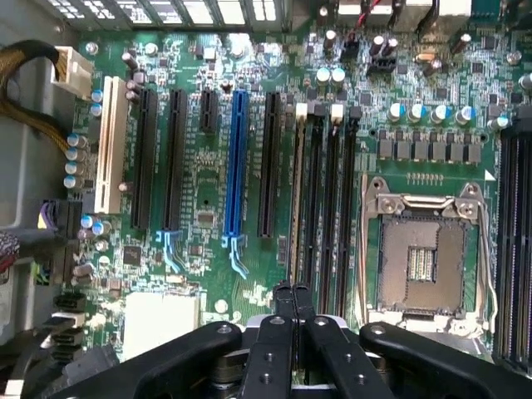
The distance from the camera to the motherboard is 21.3 centimetres.
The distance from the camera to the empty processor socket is 19.7 centimetres.
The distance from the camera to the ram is 20.4 centimetres.
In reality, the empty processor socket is 4.8 centimetres wide.
